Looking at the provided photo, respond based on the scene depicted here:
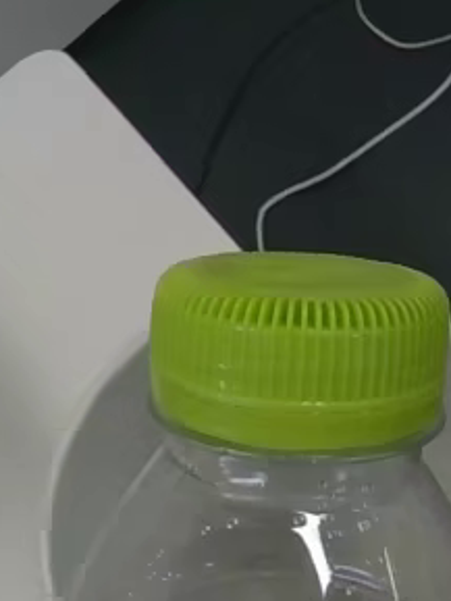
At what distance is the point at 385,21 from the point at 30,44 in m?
0.75

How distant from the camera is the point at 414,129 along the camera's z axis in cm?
156.3

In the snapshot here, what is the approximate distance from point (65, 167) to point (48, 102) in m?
0.08

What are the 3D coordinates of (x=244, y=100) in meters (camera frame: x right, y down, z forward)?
(0.041, -0.395, 1.735)

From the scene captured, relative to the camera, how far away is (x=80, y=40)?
1.97 metres

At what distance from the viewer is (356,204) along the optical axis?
5.014ft

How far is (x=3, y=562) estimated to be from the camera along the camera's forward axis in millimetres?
603

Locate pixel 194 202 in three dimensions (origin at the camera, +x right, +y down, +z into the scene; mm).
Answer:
(-24, -77, 694)

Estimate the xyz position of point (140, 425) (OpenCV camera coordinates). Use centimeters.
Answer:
(-4.0, 6.0, 38.8)

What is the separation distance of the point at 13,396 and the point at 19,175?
0.21 metres

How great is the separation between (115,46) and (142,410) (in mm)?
1666

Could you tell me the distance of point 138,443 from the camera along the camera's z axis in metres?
0.39

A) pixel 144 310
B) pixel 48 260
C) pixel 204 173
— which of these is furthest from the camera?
pixel 204 173

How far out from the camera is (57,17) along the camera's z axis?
1.88m

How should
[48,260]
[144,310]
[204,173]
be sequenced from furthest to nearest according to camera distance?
[204,173] → [48,260] → [144,310]

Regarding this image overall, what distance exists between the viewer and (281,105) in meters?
1.70

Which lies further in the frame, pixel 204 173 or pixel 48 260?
pixel 204 173

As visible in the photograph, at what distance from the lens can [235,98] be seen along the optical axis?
5.717ft

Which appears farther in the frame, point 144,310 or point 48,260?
point 48,260

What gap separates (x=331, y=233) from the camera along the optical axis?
4.982 feet

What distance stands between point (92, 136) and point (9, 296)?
0.532 feet

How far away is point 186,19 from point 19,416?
1423 mm
